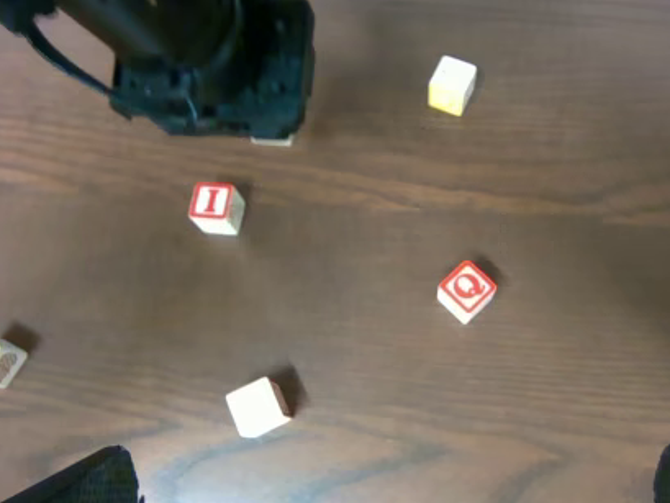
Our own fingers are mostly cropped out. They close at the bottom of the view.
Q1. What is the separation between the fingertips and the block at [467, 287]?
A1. 28.6 cm

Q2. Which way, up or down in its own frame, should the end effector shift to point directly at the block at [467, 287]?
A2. down

